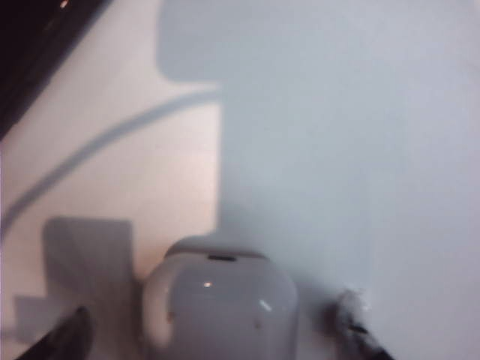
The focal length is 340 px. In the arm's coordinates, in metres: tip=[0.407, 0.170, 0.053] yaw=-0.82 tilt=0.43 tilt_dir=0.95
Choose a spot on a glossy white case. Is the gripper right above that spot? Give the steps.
Glossy white case: at (214, 307)
Where the gripper would land: (212, 311)
Gap right in the picture: about 0.002 m
Gap up in the picture: about 0.005 m
Picture right, in the arm's axes = (cos(yaw), sin(yaw)) = (cos(-0.82), sin(-0.82)) = (0.682, -0.731)
Picture up, in the arm's axes = (-sin(yaw), cos(yaw)) = (0.731, 0.682)
Move = gap right * picture right + gap up * picture up = 0.002 * (0.682, -0.731) + 0.005 * (0.731, 0.682) = (0.005, 0.002) m
Target = tip + move = (0.407, 0.170) + (0.005, 0.002) = (0.412, 0.172) m
Distance to move = sqrt(0.005^2 + 0.002^2) = 0.005 m
Lined up (within 0.02 m)? 0.005 < 0.02, so yes
